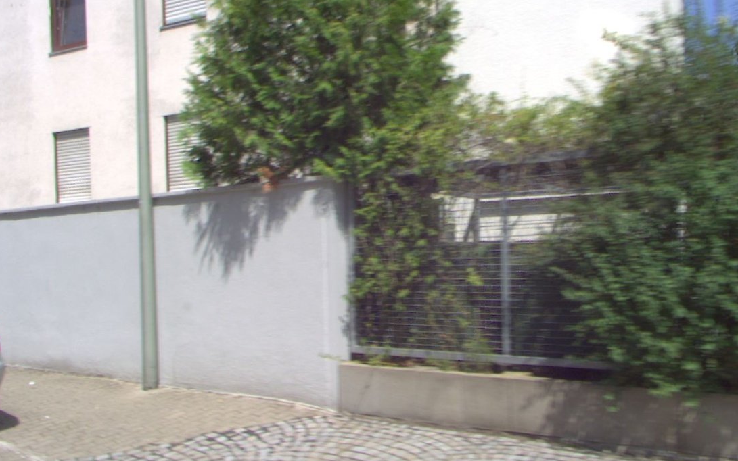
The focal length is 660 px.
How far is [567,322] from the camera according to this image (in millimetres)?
5223

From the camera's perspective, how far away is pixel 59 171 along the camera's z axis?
12.3 m

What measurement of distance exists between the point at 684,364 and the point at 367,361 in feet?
8.89

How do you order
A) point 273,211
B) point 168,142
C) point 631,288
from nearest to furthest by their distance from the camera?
point 631,288, point 273,211, point 168,142

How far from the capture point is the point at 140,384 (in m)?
7.22

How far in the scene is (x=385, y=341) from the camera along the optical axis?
626 cm

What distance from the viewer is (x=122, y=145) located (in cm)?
1147

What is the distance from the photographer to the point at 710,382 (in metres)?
4.20

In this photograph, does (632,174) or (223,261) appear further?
(223,261)

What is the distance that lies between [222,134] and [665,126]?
12.7 ft

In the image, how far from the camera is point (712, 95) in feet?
13.3

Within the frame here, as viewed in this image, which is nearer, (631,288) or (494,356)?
(631,288)

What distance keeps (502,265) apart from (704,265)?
5.73ft

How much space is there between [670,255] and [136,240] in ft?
18.0

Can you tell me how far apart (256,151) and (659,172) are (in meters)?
3.61

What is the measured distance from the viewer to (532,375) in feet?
16.5

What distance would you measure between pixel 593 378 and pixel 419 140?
2.33 metres

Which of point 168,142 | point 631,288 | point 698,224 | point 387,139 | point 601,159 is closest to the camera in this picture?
point 698,224

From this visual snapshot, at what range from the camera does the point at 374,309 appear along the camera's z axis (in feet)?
21.5

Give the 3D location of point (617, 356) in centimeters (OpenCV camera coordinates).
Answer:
(162, 79, 424)

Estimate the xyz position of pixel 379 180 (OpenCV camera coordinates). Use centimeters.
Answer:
(9, -42, 581)

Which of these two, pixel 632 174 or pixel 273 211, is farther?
pixel 273 211

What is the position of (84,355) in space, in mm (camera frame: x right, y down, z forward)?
(-3347, 1433, 7904)
